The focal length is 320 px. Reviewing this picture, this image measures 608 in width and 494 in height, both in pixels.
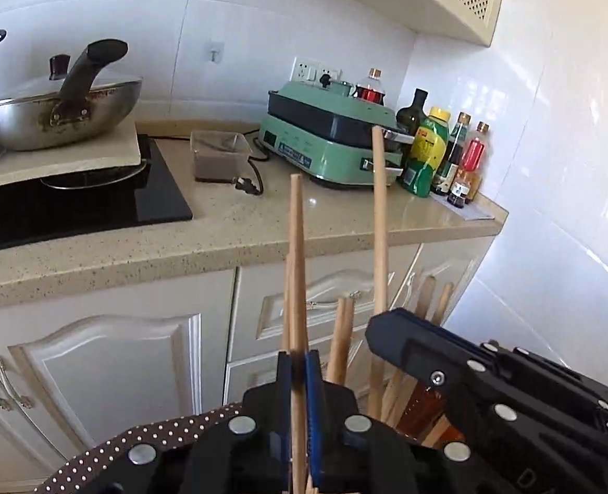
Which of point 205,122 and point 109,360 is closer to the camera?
point 109,360

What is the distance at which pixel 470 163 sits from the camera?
0.801 m

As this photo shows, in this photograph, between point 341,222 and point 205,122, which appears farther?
point 205,122

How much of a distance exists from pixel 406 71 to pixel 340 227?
88.9 centimetres

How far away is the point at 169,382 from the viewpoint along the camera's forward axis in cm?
47.8

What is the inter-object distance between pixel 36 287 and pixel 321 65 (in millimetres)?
928

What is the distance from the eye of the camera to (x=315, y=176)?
0.640 metres

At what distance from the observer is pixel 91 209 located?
381mm

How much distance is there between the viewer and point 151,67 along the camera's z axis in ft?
2.137

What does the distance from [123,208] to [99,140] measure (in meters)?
0.128

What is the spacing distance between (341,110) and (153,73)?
1.609ft

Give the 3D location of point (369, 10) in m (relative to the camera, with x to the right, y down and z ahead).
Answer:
(0.218, -0.785, 0.833)

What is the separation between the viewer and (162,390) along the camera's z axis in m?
0.478

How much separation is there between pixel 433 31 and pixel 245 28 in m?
0.629

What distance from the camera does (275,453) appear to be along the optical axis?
70 millimetres

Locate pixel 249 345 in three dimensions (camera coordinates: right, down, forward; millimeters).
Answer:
(-93, 169, 530)

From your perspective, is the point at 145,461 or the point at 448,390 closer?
the point at 145,461

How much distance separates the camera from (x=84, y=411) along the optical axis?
0.404 m

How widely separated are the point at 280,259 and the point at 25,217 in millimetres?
384

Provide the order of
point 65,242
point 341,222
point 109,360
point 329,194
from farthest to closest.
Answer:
point 329,194 > point 341,222 > point 109,360 > point 65,242

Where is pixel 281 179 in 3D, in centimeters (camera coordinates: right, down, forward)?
(-4.4, -13.4, 62.6)

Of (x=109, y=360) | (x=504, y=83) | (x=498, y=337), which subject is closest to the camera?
(x=109, y=360)

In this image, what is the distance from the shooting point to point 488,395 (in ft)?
0.251
